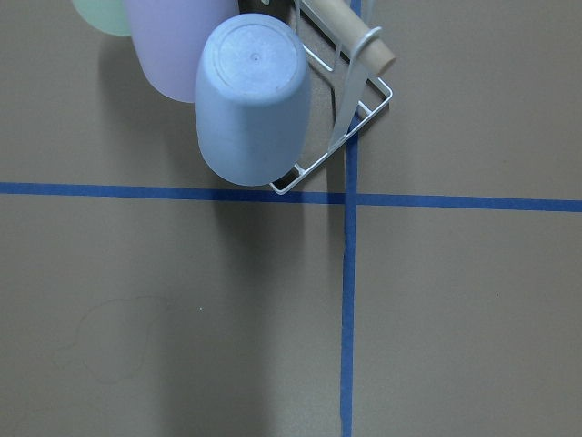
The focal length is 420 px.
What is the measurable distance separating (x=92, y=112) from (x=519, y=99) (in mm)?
382

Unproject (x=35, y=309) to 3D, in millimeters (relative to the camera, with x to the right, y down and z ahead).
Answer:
(-219, 79, 358)

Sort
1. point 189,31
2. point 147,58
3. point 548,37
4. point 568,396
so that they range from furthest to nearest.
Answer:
point 548,37 > point 568,396 > point 147,58 > point 189,31

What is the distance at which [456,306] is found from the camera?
35.6 cm

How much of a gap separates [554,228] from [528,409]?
0.154 m

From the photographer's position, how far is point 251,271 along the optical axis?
0.360 metres

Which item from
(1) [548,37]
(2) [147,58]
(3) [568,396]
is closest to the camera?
(2) [147,58]

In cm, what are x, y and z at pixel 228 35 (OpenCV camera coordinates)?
(-3.2, -9.2, 21.3)

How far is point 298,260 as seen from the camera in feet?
1.184

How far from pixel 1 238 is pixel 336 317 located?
0.298 metres

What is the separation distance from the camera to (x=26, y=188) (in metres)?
0.369

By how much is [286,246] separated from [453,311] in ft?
0.498

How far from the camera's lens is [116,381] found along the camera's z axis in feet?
1.154

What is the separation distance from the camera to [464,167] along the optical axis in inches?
14.49

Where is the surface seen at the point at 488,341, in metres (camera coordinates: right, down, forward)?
(0.167, 0.105, 0.353)

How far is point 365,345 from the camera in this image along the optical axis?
0.354 metres

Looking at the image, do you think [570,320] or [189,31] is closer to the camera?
[189,31]

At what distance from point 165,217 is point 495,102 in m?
0.309

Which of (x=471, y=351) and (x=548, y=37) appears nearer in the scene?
(x=471, y=351)

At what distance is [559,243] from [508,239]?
4.4cm

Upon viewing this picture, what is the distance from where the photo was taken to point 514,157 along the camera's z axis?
0.369 m

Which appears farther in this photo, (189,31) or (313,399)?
(313,399)

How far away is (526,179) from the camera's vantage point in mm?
367
